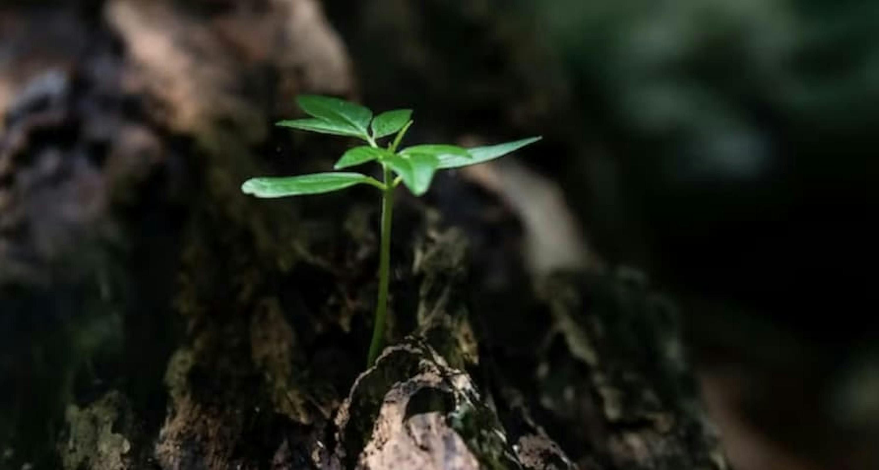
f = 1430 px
how long is the green stem
A. 4 in
B. 2 in
Answer:
B.
The young plant sprout is how far from the camera?
A. 7 in
B. 13 in
Answer:
B.
How far away from the viewer does the green leaf seen at (302, 185) sit?
A. 13 in
B. 19 in
C. 9 in
D. 6 in
Answer:
A.
Can you estimate how far the young plant sprout seen at (388, 158) is from the green leaf seen at (302, 185)? Give it in inches. No need to be exact.
Answer:
1 in
